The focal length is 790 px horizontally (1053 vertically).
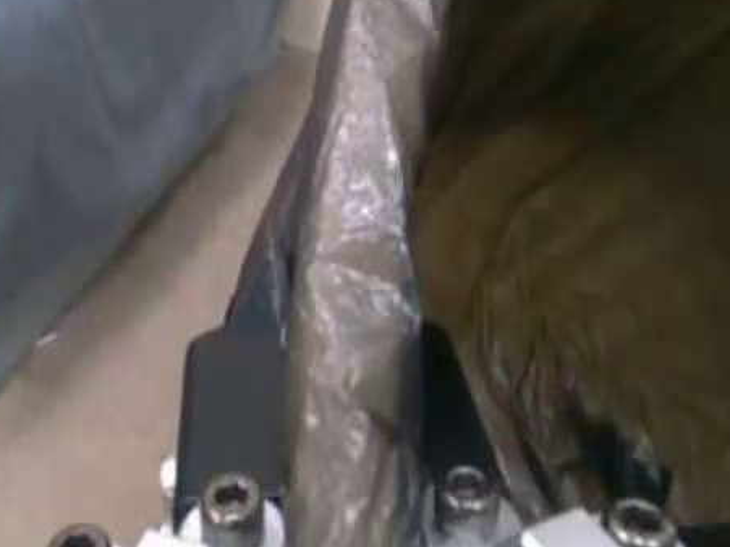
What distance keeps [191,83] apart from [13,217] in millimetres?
285

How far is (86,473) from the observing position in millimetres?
655

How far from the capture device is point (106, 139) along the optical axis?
673 millimetres

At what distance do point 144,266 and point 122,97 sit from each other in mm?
210

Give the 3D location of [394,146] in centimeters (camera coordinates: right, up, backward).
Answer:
(0.4, 1.4, -11.8)

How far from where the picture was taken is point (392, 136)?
0.118 m

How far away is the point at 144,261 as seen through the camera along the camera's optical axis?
0.865 meters

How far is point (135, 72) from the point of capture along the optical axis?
70.0 centimetres

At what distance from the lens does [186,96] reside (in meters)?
0.808

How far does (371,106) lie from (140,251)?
799 mm

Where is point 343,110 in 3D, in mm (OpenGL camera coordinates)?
(-3, 18, -119)

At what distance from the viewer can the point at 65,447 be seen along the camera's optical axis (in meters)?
0.667

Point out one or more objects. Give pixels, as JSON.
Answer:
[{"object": "trash bin", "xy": [348, 228]}]

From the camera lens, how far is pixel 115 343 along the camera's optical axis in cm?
77.0
